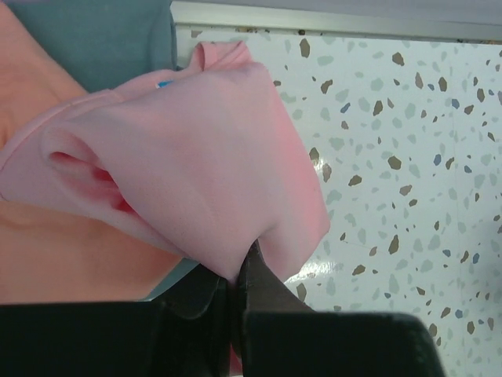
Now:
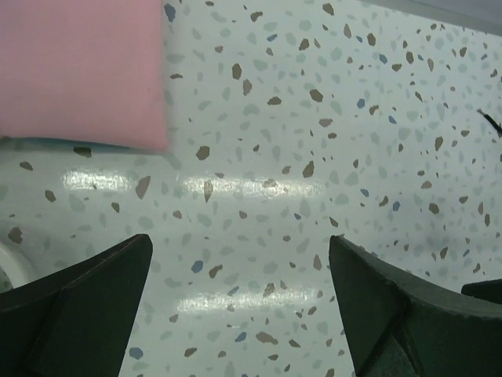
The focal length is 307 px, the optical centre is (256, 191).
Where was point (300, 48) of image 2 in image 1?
[374, 113]
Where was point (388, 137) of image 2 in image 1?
[465, 189]
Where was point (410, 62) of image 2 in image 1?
[481, 100]
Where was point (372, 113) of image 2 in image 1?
[448, 167]
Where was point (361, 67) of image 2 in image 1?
[435, 118]
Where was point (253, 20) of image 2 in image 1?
[324, 91]
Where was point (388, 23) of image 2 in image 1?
[458, 60]
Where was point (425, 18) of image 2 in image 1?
[493, 45]
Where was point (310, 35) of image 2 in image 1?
[382, 95]
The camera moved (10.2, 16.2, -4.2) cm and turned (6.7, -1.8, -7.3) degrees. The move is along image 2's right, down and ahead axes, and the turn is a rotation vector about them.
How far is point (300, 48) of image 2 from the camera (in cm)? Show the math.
Match in image 1: (374, 113)
Lens distortion: small
Without the rotation = (374, 113) rotated by (-6.7, 1.8, 7.3) degrees = (389, 165)
Disparity in y = 165 - 48 = 117 px
Pixels from centre = 165 - 191 = -26 px
Depth = (focal length * move down - pixels from centre * move ahead) / disparity = (307 * 16.2 - (-26) * (-4.2)) / 117 = (4973.4 - 109.2) / 117 = 4864.2 / 117 = 41.6 cm
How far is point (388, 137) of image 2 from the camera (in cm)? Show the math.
Match in image 1: (465, 189)
Lens distortion: small
Without the rotation = (465, 189) rotated by (-6.7, 1.8, 7.3) degrees = (478, 254)
Disparity in y = 254 - 137 = 117 px
Pixels from centre = 254 - 191 = 63 px
Depth = (focal length * move down - pixels from centre * move ahead) / disparity = (307 * 16.2 - 63 * (-4.2)) / 117 = (4973.4 - (-264.6)) / 117 = 5238 / 117 = 44.8 cm
